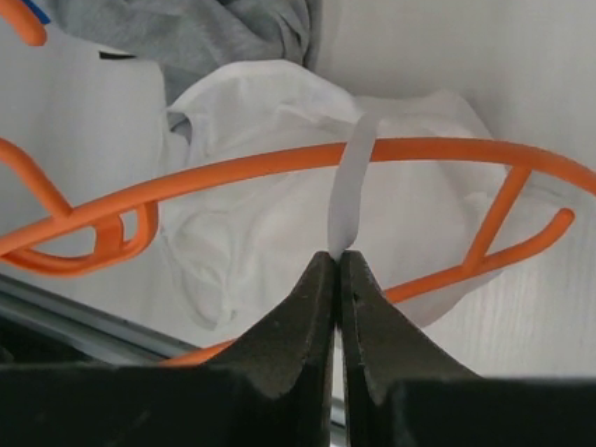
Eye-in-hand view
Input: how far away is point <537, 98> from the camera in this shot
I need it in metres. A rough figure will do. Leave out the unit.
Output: 0.29
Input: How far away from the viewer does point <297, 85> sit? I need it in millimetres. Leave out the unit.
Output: 322
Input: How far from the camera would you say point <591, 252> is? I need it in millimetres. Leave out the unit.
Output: 281
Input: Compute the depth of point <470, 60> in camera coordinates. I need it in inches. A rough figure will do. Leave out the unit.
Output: 12
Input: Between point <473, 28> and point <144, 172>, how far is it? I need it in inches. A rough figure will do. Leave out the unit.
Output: 11
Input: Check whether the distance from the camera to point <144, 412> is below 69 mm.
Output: yes
